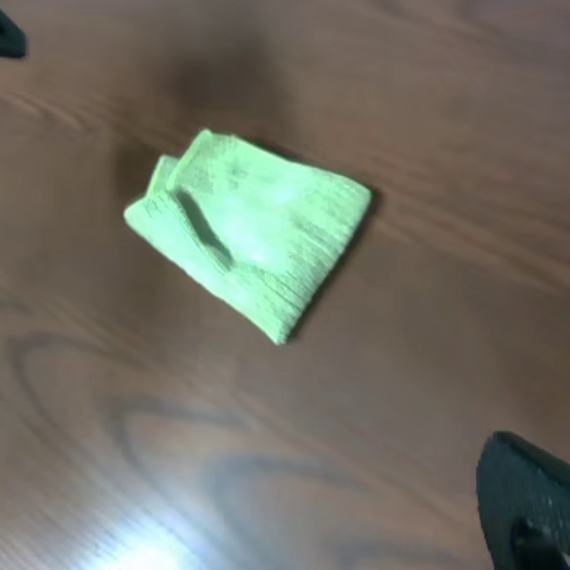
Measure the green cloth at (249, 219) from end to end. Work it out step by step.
True size ~ 16.1 cm
Opposite edges: (160, 162), (328, 271)
Size in the image = sqrt((328 - 160)**2 + (271 - 162)**2) = 200 px
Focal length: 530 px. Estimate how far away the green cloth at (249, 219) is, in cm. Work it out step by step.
Distance from the camera = focal length * true size / size in the image = 530 * 16.1 / 200 = 42.7 cm
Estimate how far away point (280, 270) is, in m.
0.378
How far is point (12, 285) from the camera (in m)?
0.480
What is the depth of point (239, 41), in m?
0.528
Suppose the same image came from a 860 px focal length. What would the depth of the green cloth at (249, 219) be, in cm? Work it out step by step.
Distance from the camera = focal length * true size / size in the image = 860 * 16.1 / 200 = 69.2 cm
